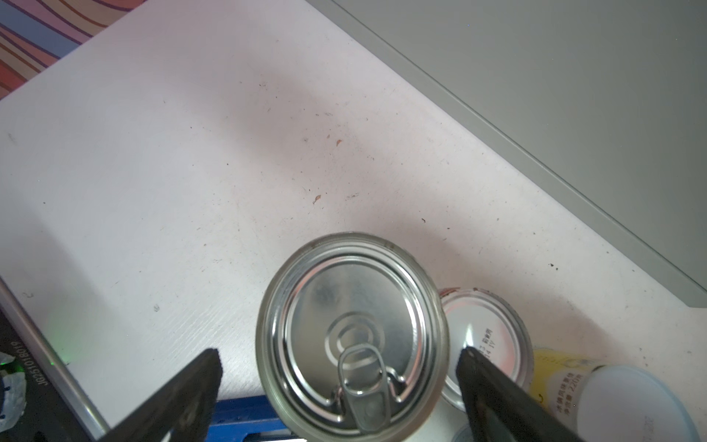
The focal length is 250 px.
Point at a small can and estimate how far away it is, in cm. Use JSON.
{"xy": [352, 344], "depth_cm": 11.3}
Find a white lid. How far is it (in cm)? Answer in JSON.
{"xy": [629, 409], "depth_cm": 14.8}
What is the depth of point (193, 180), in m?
0.246
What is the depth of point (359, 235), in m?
0.124
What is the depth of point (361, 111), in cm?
27.3
